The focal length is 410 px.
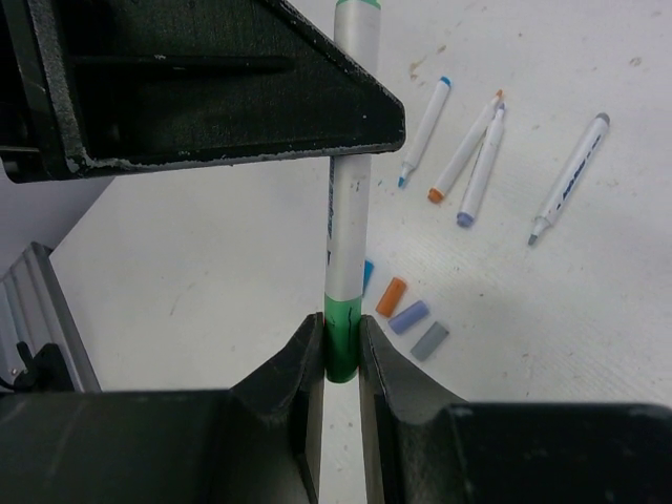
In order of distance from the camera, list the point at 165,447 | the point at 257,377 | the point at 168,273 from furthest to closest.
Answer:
the point at 168,273, the point at 257,377, the point at 165,447

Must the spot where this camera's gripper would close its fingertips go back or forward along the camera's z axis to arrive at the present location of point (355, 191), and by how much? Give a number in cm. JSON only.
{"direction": "back", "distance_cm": 3.0}

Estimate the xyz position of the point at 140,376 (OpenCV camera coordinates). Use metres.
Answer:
(-0.208, 0.120, 0.417)

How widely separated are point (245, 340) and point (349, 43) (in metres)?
0.31

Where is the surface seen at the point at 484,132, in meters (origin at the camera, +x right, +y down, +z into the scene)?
(0.118, -0.106, 0.345)

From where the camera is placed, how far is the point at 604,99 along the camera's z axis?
31.1cm

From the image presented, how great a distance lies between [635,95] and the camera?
0.989ft

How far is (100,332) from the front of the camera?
18.50 inches

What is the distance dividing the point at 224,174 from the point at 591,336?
0.39 metres

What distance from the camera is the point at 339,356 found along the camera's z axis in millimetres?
135

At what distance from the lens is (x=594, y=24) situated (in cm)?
33.7

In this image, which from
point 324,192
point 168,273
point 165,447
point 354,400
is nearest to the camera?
point 165,447

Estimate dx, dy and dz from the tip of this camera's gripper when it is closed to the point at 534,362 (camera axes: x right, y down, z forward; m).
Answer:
(0.126, 0.050, 0.119)

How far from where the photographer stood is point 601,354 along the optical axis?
25.4cm

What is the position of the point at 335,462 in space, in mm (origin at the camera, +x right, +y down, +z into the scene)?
(-7, 150, 301)

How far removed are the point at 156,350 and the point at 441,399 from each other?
40.6 cm

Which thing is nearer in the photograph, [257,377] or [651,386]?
[257,377]

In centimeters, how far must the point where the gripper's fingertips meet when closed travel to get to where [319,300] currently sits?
20.9

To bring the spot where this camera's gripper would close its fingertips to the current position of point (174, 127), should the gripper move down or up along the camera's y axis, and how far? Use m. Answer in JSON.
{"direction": "up", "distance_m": 0.050}

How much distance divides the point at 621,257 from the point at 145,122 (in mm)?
287

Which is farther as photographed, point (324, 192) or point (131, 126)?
point (324, 192)

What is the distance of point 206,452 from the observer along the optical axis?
33 mm

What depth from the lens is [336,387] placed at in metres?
0.32

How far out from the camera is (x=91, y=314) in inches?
19.22

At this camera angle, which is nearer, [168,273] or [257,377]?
[257,377]

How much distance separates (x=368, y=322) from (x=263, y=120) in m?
0.07

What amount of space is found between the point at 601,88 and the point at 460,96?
109mm
